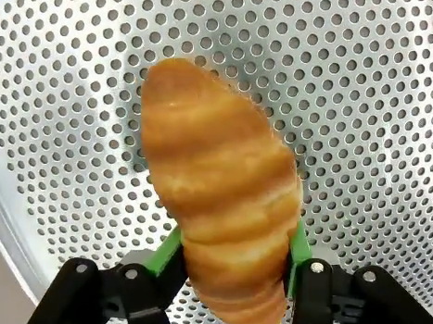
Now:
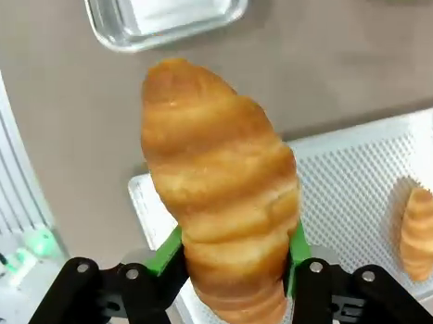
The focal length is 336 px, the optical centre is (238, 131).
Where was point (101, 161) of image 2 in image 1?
out of view
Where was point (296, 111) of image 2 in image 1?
out of view
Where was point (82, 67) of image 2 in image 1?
out of view
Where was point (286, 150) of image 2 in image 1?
moved
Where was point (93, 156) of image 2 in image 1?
out of view
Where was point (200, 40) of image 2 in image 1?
out of view
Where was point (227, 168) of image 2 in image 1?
moved
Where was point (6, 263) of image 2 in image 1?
out of view
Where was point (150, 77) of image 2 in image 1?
moved
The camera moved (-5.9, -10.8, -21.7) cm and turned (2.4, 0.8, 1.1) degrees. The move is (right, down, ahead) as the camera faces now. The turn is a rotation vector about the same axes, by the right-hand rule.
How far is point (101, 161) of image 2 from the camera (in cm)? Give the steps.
In image 1: out of view, so can't triangulate
Estimated depth ≈ 32.8 cm
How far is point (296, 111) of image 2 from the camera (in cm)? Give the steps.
In image 1: out of view, so can't triangulate
Estimated depth ≈ 32.8 cm
